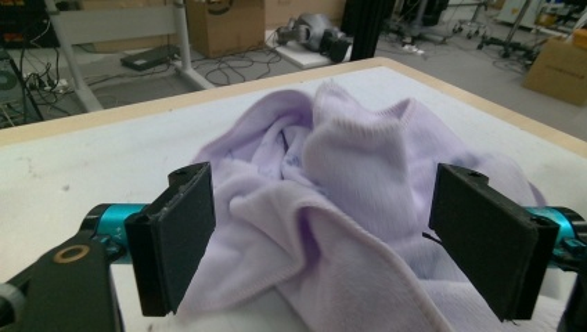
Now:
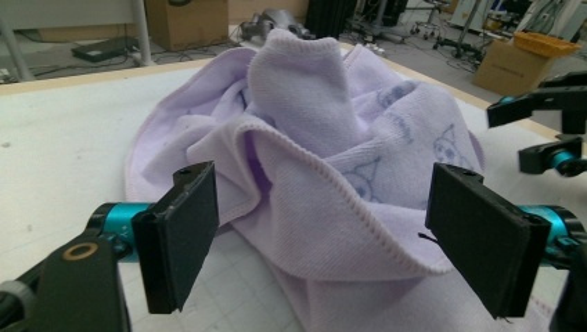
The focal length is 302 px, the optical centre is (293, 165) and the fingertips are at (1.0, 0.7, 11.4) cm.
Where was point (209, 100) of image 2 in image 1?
[250, 140]
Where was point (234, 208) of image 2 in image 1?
[277, 270]
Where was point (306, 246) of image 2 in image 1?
out of view
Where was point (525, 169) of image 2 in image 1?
out of view
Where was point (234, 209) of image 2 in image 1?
[277, 271]
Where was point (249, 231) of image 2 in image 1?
[293, 296]
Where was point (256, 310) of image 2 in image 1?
out of view
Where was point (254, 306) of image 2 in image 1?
out of view
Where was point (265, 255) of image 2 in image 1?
[309, 325]
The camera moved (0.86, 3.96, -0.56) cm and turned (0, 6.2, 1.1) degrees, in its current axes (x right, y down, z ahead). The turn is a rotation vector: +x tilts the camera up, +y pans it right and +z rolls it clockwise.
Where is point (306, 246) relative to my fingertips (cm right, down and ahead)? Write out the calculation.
Match in image 1: out of view, so can't triangulate
Depth ≈ 12.6 cm
Right of the camera = (x − centre x) × depth ÷ focal length = (306 − 293) × 12.6 ÷ 302 = 0.5 cm
Down from the camera = (y − centre y) × depth ÷ focal length = (246 − 165) × 12.6 ÷ 302 = 3.4 cm
From the fingertips = (right, down, depth) − fingertips = (0.5, 3.4, 12.6) − (1.0, 0.7, 11.4) = (-0.5, 2.7, 1.2) cm
Between the fingers? no
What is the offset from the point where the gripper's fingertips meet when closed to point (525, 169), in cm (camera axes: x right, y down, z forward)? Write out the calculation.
Match in image 1: out of view, so can't triangulate
Depth ≈ 23.9 cm
Right of the camera ≈ 18.6 cm
Down from the camera ≈ 0.3 cm
From the fingertips = (right, down, depth) − fingertips = (18.6, 0.3, 23.9) − (1.0, 0.7, 11.4) = (17.6, -0.4, 12.5) cm
Between the fingers? no
